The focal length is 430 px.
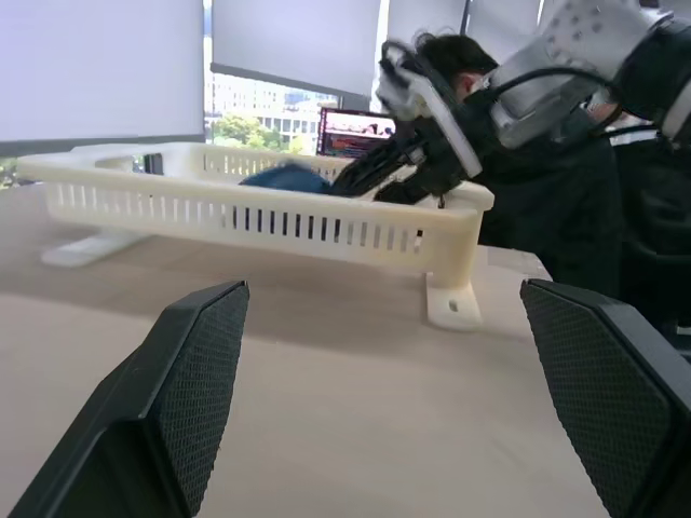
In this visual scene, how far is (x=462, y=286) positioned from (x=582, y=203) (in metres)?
0.61

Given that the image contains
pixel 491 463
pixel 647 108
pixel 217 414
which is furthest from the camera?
pixel 647 108

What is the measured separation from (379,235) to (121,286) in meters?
0.21

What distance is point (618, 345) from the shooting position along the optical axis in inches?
2.70

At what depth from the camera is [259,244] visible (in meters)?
0.29

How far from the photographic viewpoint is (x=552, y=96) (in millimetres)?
283

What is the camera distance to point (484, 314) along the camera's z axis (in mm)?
343

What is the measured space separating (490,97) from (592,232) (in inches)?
26.57

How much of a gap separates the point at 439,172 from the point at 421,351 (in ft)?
0.44

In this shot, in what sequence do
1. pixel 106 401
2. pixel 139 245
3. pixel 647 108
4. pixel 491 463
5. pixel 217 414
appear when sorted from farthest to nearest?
1. pixel 139 245
2. pixel 647 108
3. pixel 491 463
4. pixel 217 414
5. pixel 106 401

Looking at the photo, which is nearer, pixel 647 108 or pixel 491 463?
pixel 491 463

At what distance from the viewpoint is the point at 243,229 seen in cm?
28.5

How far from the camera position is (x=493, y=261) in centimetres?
48.7

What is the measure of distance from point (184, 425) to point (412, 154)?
29.8 centimetres

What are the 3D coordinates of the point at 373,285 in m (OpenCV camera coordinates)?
(0.025, 0.021, 0.374)

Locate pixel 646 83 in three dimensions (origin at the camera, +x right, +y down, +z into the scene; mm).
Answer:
(186, -110, 259)

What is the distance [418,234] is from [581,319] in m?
0.20

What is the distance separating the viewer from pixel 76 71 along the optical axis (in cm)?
83.0

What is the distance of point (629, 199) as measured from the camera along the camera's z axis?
2.816 ft

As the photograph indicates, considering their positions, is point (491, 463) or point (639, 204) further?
point (639, 204)

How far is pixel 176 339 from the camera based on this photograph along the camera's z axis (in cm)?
7.0

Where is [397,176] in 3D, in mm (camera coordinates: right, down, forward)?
(48, -77, 389)

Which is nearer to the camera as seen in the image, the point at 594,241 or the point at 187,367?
the point at 187,367
